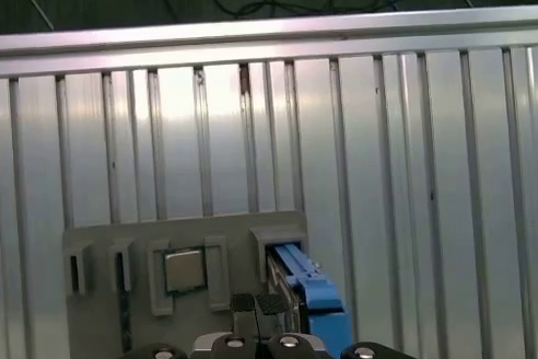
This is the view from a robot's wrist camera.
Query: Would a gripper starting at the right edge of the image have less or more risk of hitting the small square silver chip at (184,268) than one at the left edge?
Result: Less.
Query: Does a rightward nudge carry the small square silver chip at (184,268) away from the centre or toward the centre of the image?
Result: Toward the centre.
